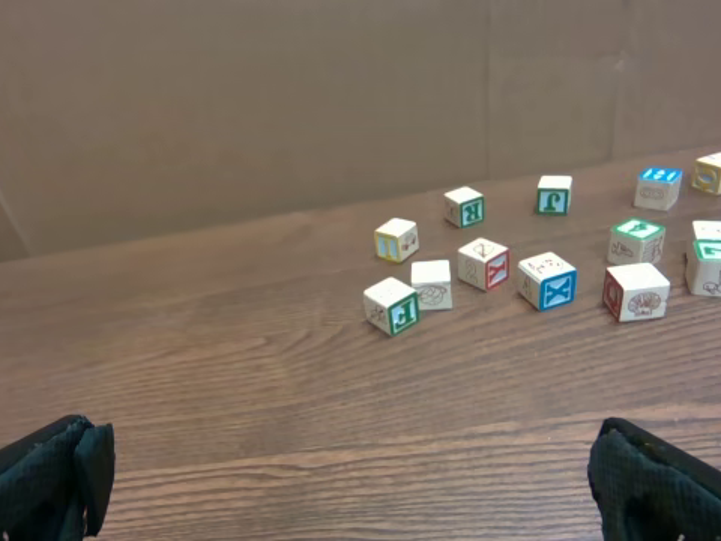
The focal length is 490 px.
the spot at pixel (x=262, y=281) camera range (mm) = 488
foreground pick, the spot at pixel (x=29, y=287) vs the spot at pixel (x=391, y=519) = spot at pixel (x=391, y=519)
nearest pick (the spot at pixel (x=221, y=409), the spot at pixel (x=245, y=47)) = spot at pixel (x=221, y=409)
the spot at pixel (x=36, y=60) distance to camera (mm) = 554
